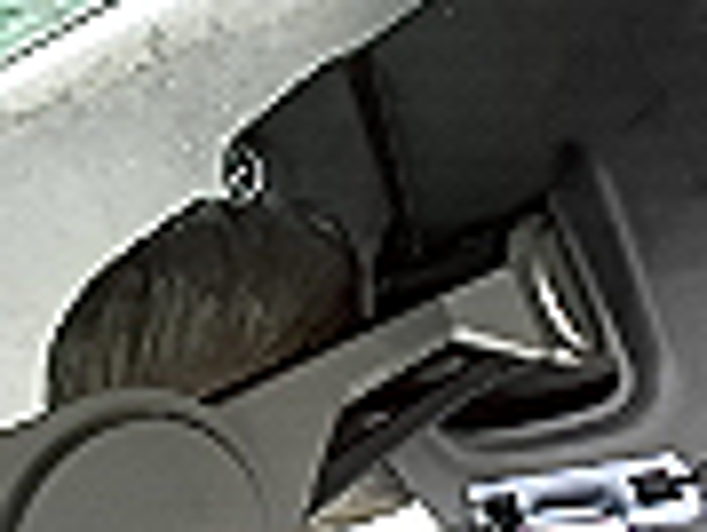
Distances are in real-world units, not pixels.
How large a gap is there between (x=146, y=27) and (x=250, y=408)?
1.132 m

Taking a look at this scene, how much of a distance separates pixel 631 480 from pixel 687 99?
30.4 cm

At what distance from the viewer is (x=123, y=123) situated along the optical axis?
142.1 cm

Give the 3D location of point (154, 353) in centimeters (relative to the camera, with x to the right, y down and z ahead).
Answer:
(-12.5, 5.6, 47.8)

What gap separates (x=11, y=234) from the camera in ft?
5.926

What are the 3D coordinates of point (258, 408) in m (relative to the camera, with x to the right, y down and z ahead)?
(-0.043, 0.066, 0.341)

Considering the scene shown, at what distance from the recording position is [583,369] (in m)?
0.566

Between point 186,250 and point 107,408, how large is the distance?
0.834ft

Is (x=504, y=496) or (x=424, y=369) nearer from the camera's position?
(x=424, y=369)

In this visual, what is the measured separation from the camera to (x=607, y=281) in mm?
553

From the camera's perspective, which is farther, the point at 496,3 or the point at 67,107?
the point at 67,107

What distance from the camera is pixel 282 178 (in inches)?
31.32

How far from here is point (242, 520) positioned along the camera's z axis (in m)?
0.280

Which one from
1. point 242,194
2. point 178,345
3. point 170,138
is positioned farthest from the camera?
point 170,138

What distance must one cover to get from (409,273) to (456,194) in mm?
116

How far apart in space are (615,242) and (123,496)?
1.367 feet

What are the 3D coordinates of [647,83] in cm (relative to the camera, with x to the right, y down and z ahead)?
(22.0, -13.8, 51.5)

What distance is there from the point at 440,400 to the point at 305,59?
764mm

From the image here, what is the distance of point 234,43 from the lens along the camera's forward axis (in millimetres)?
1183

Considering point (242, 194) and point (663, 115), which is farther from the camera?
point (242, 194)

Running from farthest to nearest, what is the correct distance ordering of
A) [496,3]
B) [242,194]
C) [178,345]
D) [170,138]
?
[170,138] → [242,194] → [496,3] → [178,345]

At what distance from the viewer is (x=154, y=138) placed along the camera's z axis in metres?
1.372

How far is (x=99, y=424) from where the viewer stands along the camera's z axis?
25.6 cm
